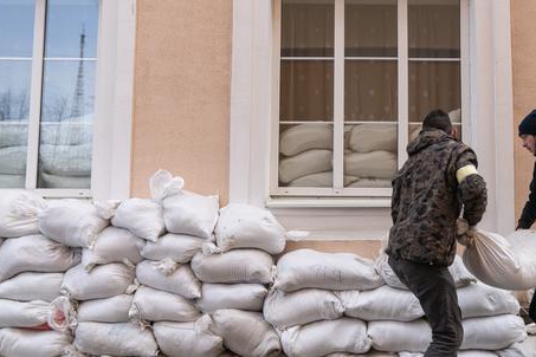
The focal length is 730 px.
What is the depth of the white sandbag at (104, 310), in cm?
499.2
